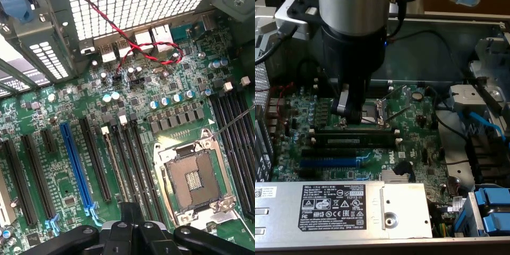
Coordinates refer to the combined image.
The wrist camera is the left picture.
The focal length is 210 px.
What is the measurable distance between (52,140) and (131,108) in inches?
3.54

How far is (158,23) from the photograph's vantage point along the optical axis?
0.199 metres

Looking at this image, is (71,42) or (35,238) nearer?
(71,42)

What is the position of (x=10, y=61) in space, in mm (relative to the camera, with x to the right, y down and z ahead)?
(-81, -46, 141)

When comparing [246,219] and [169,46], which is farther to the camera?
[246,219]

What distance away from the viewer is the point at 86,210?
20.6 cm

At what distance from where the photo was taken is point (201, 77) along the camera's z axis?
0.780ft

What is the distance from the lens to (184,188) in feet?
0.758

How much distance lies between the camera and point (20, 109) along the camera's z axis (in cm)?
21.3

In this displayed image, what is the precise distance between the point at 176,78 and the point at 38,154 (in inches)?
6.70

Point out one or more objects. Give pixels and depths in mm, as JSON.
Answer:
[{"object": "bare processor socket", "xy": [193, 184], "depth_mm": 234}]

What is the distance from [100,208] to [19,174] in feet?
0.300

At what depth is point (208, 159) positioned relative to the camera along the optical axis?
23.5 cm

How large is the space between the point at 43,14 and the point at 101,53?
0.334ft

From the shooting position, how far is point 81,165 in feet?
0.707

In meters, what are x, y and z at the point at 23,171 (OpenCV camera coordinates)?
(-0.110, 0.046, 0.212)

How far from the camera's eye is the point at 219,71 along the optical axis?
240mm

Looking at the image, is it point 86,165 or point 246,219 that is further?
point 246,219
